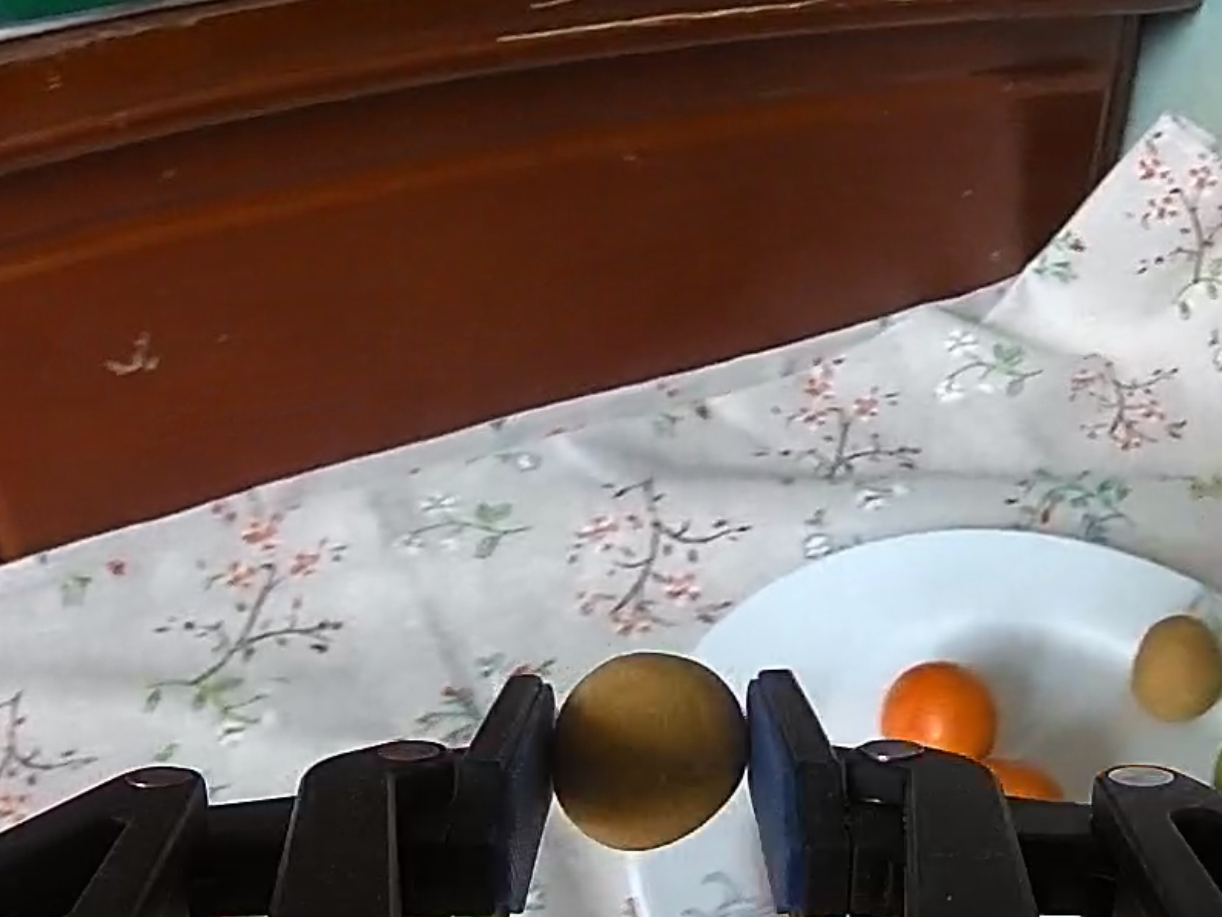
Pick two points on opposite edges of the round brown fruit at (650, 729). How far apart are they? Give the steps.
Physical span ≈ 2.6 cm
Endpoints: (650, 653), (650, 850)
Span in pixels = 850 − 653 = 197 px
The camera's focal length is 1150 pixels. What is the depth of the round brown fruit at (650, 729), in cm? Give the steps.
Distance from the camera = focal length × physical span ÷ span in pixels = 1150 × 2.6 ÷ 197 = 15.2 cm
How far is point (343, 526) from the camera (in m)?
0.349
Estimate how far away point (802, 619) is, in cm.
31.8
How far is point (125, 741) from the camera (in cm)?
28.6
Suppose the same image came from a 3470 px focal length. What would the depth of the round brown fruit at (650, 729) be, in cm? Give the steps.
Distance from the camera = focal length × physical span ÷ span in pixels = 3470 × 2.6 ÷ 197 = 45.8 cm
